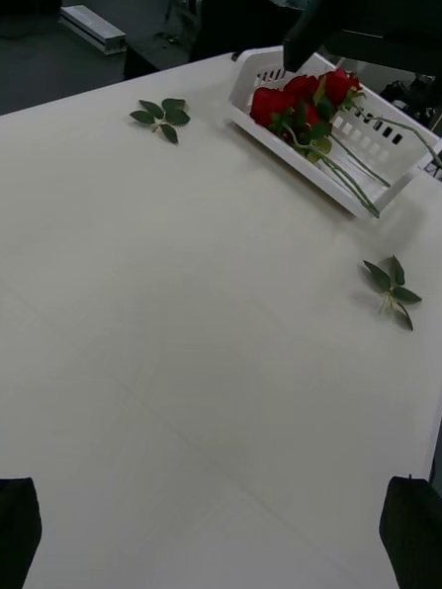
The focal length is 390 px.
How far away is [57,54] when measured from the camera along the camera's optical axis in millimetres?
2185

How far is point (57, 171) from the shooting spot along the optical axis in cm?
52.1

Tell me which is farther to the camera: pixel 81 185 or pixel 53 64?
pixel 53 64

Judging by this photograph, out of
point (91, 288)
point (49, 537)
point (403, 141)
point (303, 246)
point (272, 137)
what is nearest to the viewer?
point (49, 537)

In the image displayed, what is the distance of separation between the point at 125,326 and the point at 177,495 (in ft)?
0.574

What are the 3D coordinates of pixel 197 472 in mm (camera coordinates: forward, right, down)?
(350, -22, 163)

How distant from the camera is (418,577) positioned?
8.3 centimetres

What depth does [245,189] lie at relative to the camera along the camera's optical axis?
64.1cm

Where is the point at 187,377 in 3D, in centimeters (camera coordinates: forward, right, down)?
(40.4, -3.5, 8.6)

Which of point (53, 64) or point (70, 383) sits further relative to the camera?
point (53, 64)

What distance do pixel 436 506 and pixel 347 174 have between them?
696 mm

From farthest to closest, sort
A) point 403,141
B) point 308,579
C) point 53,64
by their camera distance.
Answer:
point 53,64 > point 403,141 > point 308,579

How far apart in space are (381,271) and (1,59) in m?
2.287

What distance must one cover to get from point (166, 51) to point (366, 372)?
91.92 inches

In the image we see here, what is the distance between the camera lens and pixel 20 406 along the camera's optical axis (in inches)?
13.08

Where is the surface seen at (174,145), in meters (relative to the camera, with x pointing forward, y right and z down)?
(0.648, -0.078, -0.249)

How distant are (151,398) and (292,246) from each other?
328 millimetres

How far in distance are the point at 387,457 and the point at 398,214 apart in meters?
0.504

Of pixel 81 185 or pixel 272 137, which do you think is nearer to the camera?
pixel 81 185

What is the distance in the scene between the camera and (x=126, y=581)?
28.6 centimetres

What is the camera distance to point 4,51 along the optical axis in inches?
80.01

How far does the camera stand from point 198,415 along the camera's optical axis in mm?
383

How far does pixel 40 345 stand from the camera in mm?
371
